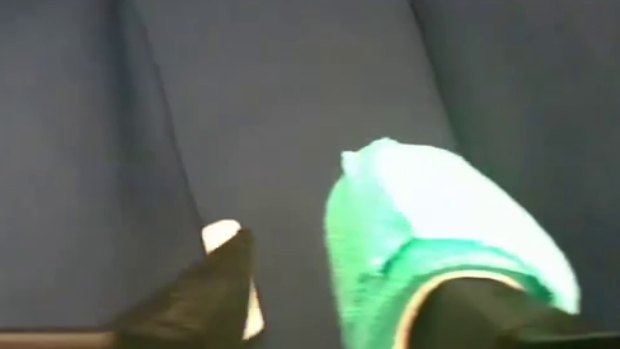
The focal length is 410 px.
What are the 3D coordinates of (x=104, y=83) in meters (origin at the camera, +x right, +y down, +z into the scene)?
(-0.152, -0.068, 0.293)

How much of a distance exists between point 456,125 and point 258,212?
163mm

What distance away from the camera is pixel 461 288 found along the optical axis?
7.4cm

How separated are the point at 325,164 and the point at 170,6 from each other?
0.17m

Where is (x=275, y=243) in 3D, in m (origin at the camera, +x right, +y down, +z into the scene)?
(-0.026, 0.049, 0.296)

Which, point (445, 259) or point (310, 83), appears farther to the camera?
point (310, 83)

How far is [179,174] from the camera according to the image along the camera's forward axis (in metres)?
0.30

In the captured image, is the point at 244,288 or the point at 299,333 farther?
the point at 299,333

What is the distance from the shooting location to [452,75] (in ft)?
1.00

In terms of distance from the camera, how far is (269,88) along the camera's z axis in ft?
1.00

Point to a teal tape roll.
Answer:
[446,229]

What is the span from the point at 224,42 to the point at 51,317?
23.3 cm

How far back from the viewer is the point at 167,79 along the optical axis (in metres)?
0.30

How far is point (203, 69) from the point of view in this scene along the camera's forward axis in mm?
300

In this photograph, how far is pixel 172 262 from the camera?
292 mm

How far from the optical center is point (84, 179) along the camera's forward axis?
286 mm
